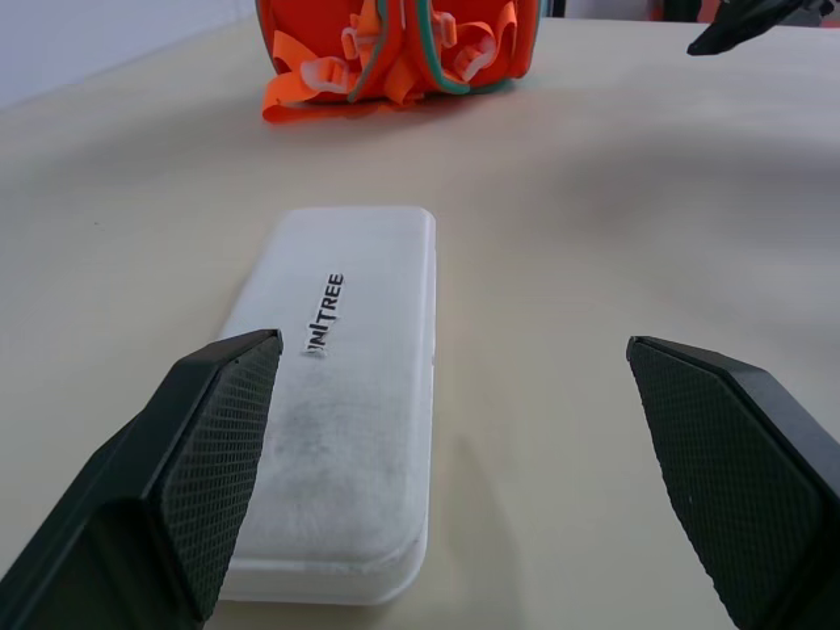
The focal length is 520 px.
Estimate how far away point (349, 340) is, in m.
0.154
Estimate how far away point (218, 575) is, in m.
0.070
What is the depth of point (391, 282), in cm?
17.7
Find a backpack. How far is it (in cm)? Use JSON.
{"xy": [351, 51], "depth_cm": 37.8}
